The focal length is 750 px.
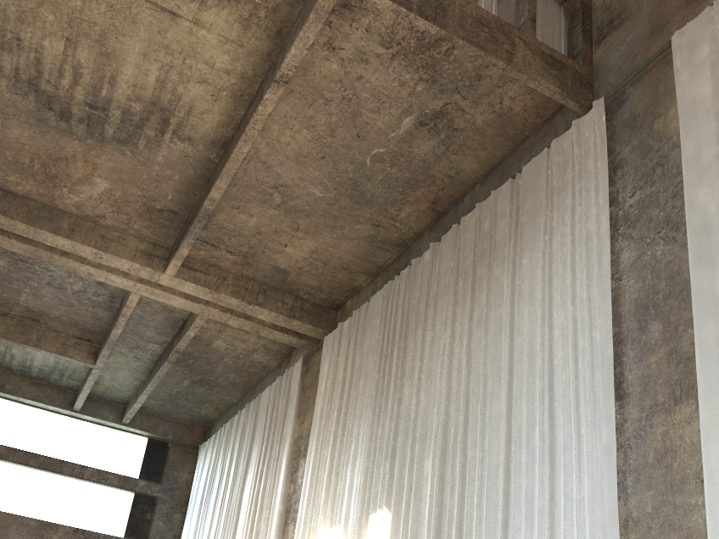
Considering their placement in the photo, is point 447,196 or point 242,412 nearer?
point 447,196

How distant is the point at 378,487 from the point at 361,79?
5.77 m

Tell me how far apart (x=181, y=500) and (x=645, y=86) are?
17.6m

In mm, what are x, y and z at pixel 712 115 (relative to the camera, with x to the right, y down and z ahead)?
(3355, -1432, 7548)

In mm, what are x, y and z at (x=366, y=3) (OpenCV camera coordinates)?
(75, -3133, 9529)

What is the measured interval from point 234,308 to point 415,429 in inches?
226

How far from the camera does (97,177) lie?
12.8 metres

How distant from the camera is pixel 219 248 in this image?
46.6 ft

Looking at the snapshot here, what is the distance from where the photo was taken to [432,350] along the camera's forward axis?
10884mm

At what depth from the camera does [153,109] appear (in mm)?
11371

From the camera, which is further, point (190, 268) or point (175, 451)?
point (175, 451)

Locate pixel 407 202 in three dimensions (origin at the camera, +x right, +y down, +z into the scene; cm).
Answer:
(77, -107, 1248)

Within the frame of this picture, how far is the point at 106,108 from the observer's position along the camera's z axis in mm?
11445

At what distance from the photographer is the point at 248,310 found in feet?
49.0

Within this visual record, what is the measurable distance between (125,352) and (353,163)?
31.4 ft

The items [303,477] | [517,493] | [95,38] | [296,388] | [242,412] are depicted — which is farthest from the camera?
[242,412]

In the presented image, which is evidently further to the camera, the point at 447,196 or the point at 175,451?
the point at 175,451

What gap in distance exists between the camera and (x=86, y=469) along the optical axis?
2067cm

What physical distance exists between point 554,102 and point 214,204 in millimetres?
5326

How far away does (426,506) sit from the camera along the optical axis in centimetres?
945

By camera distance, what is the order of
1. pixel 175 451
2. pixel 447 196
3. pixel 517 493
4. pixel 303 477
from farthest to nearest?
1. pixel 175 451
2. pixel 303 477
3. pixel 447 196
4. pixel 517 493

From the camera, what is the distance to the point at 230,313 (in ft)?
49.8

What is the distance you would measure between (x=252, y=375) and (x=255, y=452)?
2.54 m
